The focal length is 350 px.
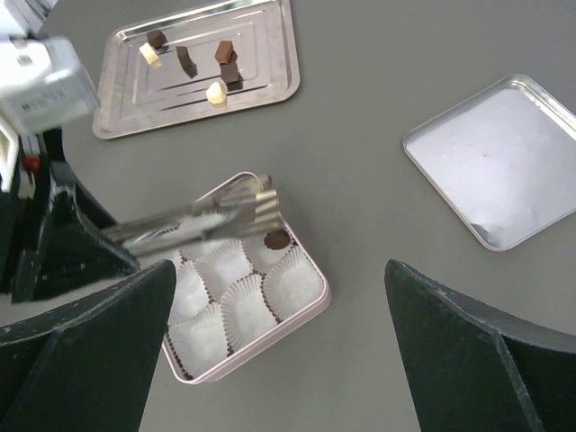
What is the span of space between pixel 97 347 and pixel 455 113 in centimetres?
49.1

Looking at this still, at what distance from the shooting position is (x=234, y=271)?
0.419 m

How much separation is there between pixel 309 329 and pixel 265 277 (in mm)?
76

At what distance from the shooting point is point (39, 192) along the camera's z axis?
19.2 cm

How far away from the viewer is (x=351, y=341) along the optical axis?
0.381 metres

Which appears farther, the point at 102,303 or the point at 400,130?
the point at 400,130

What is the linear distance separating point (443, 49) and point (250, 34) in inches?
12.21

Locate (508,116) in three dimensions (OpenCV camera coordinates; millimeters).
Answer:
(281, -131, 444)

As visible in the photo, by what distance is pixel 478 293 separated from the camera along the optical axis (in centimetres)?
37.3

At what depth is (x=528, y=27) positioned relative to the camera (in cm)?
48.8

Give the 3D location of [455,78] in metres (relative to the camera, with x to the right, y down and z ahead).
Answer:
(0.231, -0.193, 0.481)

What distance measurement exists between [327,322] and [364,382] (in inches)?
2.81

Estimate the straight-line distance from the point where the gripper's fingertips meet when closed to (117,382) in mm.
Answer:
72

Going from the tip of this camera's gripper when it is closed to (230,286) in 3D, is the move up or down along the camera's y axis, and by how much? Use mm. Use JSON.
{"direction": "down", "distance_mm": 56}

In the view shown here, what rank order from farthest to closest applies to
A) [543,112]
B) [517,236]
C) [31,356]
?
[543,112] → [517,236] → [31,356]

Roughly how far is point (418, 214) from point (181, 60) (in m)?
0.456

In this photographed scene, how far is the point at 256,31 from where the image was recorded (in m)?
0.596

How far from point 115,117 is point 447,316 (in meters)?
0.624

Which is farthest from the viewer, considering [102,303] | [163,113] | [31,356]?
[163,113]

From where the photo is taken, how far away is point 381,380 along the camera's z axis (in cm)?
36.1

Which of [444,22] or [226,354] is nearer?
[226,354]

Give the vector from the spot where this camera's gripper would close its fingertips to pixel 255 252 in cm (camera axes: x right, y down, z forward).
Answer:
(-3.5, 1.9, 26.8)

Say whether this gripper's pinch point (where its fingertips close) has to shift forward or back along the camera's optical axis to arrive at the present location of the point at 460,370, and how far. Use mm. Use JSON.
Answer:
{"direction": "back", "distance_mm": 63}

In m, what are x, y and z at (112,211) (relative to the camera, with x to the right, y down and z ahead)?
(-0.258, -0.011, 0.513)

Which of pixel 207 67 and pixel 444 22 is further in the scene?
pixel 207 67

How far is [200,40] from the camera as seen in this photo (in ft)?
2.025

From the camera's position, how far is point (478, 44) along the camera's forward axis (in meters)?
0.495
